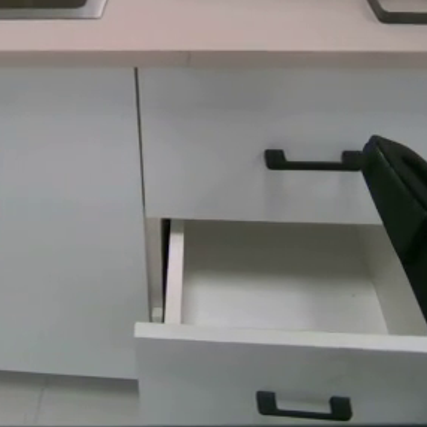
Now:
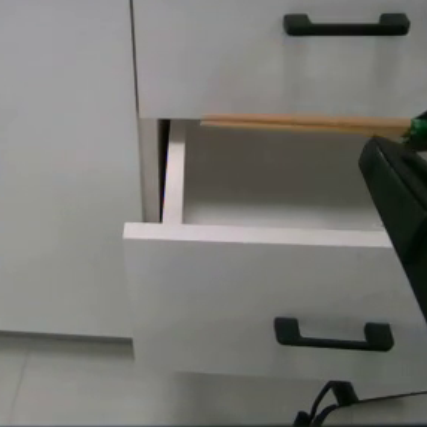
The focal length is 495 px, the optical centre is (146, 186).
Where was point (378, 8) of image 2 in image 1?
[339, 147]
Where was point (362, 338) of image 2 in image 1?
[327, 409]
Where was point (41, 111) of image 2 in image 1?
[63, 212]
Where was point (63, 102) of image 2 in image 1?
[82, 206]
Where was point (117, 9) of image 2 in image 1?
[129, 144]
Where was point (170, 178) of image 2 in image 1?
[172, 269]
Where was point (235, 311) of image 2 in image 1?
[223, 388]
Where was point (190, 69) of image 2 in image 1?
[188, 186]
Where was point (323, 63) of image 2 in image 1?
[297, 184]
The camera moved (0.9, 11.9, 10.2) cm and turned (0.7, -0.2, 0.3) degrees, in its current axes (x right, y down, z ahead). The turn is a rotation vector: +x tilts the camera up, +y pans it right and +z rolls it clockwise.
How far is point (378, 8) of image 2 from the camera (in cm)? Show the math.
Match in image 1: (339, 147)
Lens distortion: small
With the camera's turn undone = (339, 147) rotated by (-0.7, 0.2, -0.3) degrees = (341, 152)
Shift in y = 152 − 8 = 144 px
Pixels from centre = 152 − 186 = -34 px
Depth = (focal length × move down − pixels from centre × move ahead) ÷ shift = (495 × 11.9 − (-34) × 10.2) ÷ 144 = (5890.5 − (-346.8)) ÷ 144 = 6237.3 ÷ 144 = 43.3 cm
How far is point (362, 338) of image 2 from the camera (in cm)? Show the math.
Match in image 1: (327, 409)
Lens distortion: small
With the camera's turn undone = (327, 409) rotated by (-0.7, 0.2, -0.3) degrees = (331, 416)
Shift in y = 416 − 338 = 78 px
Pixels from centre = 416 − 186 = 230 px
Depth = (focal length × move down − pixels from centre × move ahead) ÷ shift = (495 × 11.9 − 230 × 10.2) ÷ 78 = (5890.5 − 2346) ÷ 78 = 3544.5 ÷ 78 = 45.4 cm
